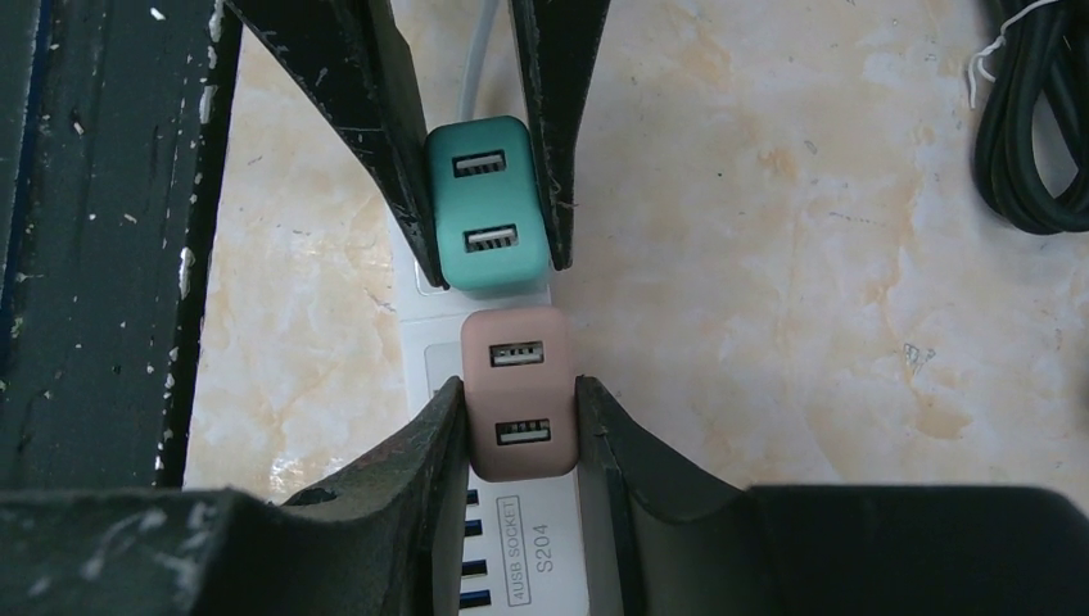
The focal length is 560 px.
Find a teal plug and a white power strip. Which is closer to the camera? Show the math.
Teal plug: at (489, 225), depth ≈ 12.8 cm
White power strip: at (523, 565), depth ≈ 17.2 cm
Depths: 12.8 < 17.2
Closer to the camera: teal plug
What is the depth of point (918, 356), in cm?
20.5
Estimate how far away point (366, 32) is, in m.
0.097
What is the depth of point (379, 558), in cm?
5.2
